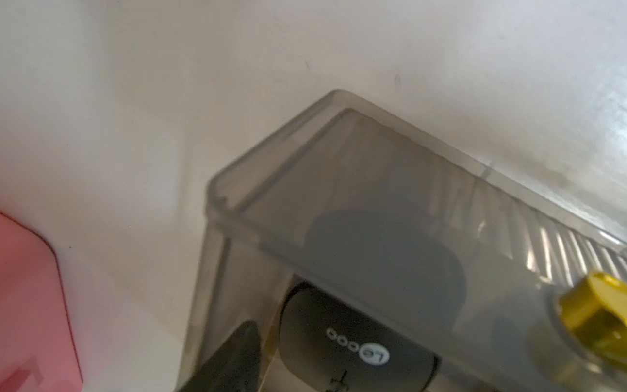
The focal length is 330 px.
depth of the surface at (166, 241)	0.210 m
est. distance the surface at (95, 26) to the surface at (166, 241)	0.110 m
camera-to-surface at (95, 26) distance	0.147 m
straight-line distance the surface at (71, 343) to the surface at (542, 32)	0.415 m
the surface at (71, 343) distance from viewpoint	0.347 m
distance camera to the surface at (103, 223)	0.228 m
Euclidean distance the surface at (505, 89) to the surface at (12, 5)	0.209 m
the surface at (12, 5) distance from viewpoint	0.161 m
